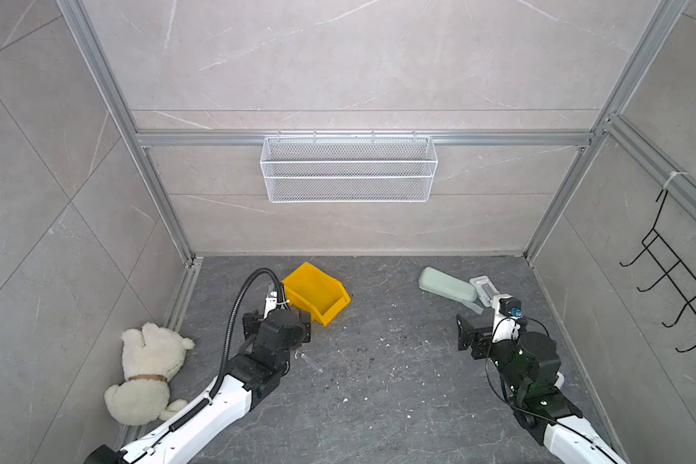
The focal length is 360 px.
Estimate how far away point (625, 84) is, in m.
0.833
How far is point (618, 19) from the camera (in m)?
0.761
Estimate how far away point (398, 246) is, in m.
1.261
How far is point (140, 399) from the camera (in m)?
0.832
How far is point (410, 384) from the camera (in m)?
0.938
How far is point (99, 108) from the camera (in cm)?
83.5
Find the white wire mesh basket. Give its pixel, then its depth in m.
(288, 175), 0.958 m
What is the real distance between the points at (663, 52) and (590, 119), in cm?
17.7
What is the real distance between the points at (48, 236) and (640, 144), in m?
1.249
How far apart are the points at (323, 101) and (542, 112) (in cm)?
55.3
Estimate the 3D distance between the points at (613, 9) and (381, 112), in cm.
51.1
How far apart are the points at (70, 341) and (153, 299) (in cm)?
32.0
